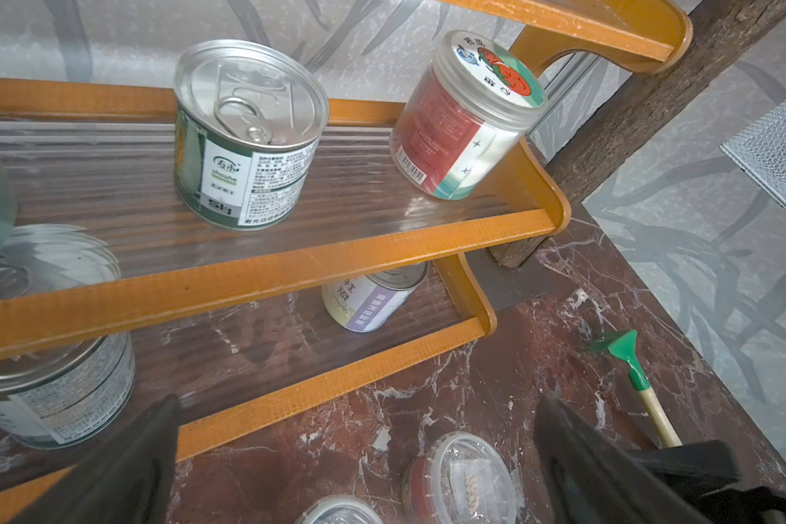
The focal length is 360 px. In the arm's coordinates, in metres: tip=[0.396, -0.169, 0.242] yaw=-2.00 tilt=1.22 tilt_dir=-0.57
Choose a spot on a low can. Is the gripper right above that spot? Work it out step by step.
Low can: at (46, 395)
Where the gripper would land: (235, 504)
Offset right in the picture: about -0.103 m
Offset up in the picture: about 0.024 m
Picture right, in the arm's axes = (cos(yaw), sin(yaw)) = (cos(-2.00), sin(-2.00)) = (-0.416, -0.909)
Picture up, in the arm's axes = (-sin(yaw), cos(yaw)) = (0.909, -0.416)
Move = offset right * picture right + offset up * picture up = -0.103 * (-0.416, -0.909) + 0.024 * (0.909, -0.416) = (0.065, 0.084) m
New position = tip + move = (0.396, -0.169) + (0.065, 0.084) = (0.461, -0.085) m
Distance to move = sqrt(0.065^2 + 0.084^2) = 0.106 m
Lined up (within 0.02 m)? 0.106 >= 0.02, so no
